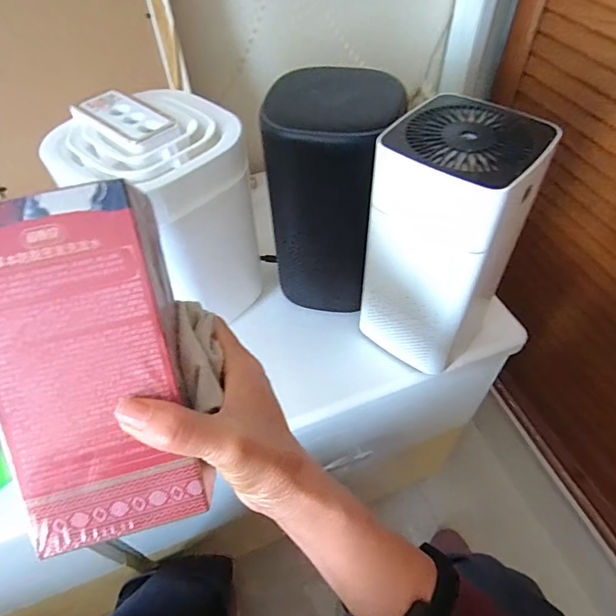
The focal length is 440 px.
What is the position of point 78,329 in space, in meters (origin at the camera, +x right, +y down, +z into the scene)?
(-0.111, 0.010, 0.213)

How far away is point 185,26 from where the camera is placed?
48.9cm

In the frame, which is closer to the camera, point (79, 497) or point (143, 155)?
point (79, 497)

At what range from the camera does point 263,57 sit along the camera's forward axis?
22.19 inches

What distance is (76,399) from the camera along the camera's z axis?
0.214m

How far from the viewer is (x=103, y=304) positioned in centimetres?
21.4

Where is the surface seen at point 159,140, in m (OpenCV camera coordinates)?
(-0.115, -0.129, 0.342)

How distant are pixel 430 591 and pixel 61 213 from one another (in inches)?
10.63

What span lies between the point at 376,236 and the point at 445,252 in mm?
62

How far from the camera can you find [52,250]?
0.684 ft

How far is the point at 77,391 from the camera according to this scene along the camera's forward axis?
0.703ft

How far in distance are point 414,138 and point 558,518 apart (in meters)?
0.748

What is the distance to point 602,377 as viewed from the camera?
614 mm

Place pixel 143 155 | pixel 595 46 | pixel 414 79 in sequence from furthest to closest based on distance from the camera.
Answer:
pixel 414 79 > pixel 595 46 > pixel 143 155

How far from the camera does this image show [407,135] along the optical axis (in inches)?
11.92

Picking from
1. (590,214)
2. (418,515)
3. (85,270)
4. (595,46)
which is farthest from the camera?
(418,515)

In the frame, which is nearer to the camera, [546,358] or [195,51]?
[195,51]

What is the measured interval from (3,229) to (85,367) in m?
0.073

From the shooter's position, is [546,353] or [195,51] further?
[546,353]

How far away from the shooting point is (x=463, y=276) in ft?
1.059

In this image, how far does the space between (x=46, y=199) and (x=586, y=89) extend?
0.602 meters

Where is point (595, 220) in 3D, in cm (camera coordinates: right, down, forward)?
(37.1, -11.2, 57.0)

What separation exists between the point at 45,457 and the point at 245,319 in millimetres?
284
